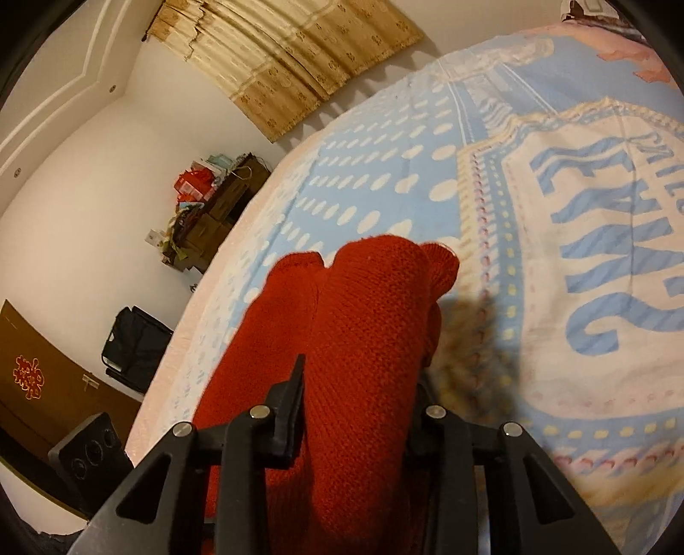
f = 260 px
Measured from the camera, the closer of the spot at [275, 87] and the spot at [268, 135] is the spot at [275, 87].
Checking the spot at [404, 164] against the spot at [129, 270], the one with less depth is the spot at [404, 164].
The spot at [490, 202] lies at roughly 17 cm from the camera.
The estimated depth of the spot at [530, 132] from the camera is 17 cm.
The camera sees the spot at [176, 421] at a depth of 36 cm.
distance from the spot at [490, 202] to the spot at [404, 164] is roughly 16 cm
